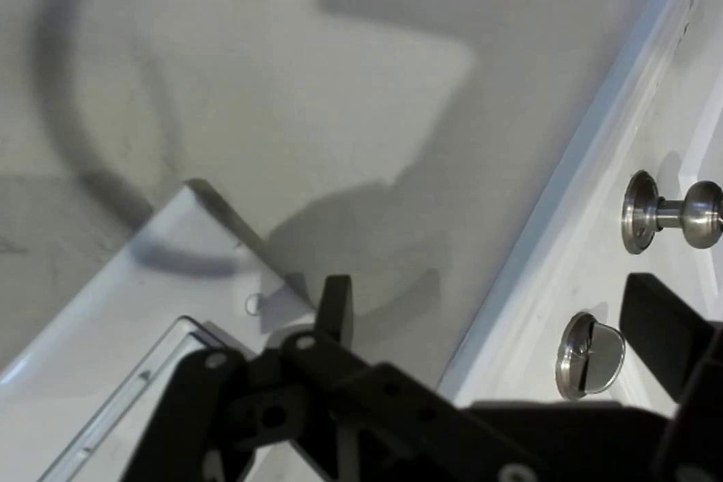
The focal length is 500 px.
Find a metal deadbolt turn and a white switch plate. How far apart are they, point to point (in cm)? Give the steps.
Metal deadbolt turn: at (588, 356), depth ≈ 34.8 cm
White switch plate: at (127, 321), depth ≈ 13.1 cm
Offset in the image plane ≈ 21.0 cm
Depth offset = 34.8 − 13.1 = 21.7 cm
Straight-line distance = √(offset in the image plane² + depth offset²) = √(21.0² + 21.7²) = 30.2 cm
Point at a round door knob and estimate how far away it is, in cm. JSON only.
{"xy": [703, 214], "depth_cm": 37.0}
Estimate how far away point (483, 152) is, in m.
0.244
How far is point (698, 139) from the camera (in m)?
0.528
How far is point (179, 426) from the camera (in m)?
0.088
